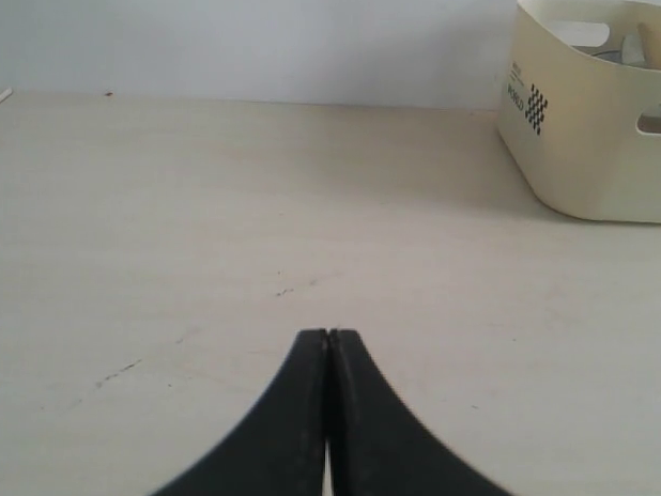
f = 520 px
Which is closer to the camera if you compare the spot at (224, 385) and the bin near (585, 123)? the spot at (224, 385)
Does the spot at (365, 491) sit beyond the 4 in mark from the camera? no
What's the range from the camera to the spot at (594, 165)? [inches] 17.1 in
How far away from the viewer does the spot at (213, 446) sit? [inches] 11.3 in
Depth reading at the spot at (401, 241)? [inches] 17.2 in
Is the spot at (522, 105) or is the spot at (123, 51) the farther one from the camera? the spot at (123, 51)
